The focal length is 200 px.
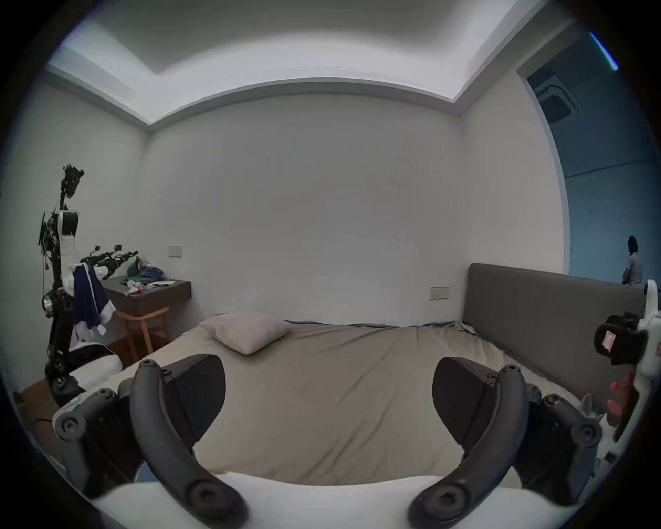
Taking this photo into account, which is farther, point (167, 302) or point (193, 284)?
point (193, 284)

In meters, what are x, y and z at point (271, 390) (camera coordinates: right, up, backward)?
(-0.230, -0.486, -0.638)

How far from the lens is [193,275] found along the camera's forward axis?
1.369 m

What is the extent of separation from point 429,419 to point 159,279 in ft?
6.595

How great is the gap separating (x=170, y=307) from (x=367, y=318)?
1755mm

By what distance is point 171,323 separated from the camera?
4.666 ft

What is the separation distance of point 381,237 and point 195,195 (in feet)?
5.008

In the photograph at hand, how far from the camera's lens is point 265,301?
1.372 m

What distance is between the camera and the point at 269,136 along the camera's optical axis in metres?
1.257

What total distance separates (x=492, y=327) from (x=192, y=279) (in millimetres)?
2266

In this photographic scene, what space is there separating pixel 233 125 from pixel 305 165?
793mm

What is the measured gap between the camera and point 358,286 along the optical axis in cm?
135.0

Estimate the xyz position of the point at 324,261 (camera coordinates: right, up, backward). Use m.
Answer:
(-0.044, 0.023, -1.340)

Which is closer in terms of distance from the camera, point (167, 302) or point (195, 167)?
point (167, 302)

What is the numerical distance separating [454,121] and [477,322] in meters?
1.706

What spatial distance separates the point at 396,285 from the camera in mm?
1346

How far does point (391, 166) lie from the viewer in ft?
4.164

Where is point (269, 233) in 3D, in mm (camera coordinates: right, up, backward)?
(-434, 223, -1329)

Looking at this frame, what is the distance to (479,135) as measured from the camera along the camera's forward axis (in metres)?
1.036

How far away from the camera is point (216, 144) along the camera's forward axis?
126.3cm

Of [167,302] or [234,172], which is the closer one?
[167,302]
